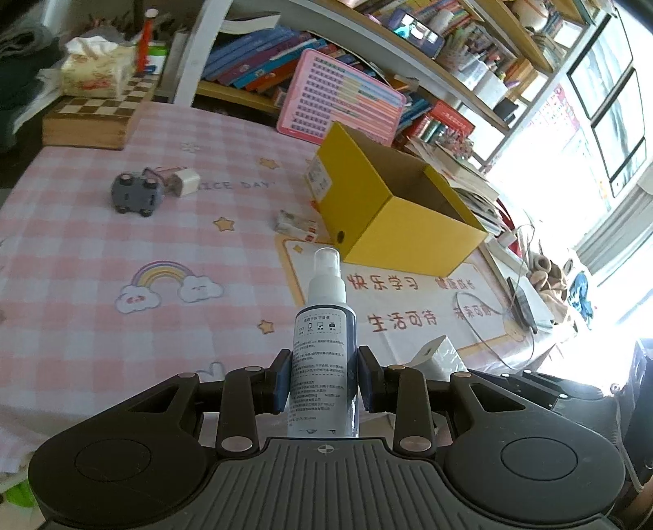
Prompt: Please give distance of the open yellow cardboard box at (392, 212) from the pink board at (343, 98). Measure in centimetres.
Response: The distance is about 45.2 cm.

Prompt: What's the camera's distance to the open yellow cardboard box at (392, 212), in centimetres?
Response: Depth: 35.9 cm.

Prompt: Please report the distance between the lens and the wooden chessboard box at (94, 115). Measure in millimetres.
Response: 285 mm, roughly.

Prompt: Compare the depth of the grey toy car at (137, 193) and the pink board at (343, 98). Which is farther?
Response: The pink board lies farther out.

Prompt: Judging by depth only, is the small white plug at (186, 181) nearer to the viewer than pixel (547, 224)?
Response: Yep.

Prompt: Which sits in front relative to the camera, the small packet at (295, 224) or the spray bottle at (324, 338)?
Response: The closer one is the spray bottle.

